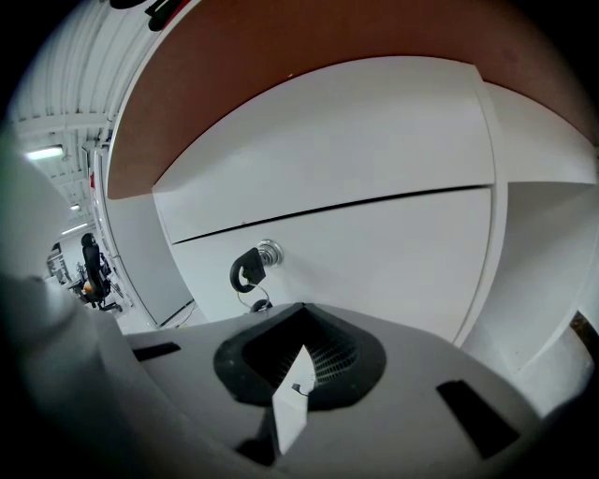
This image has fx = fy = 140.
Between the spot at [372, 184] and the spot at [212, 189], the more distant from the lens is the spot at [212, 189].
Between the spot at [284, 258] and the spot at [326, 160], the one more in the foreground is the spot at [326, 160].
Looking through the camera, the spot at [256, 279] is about 0.096 metres away.
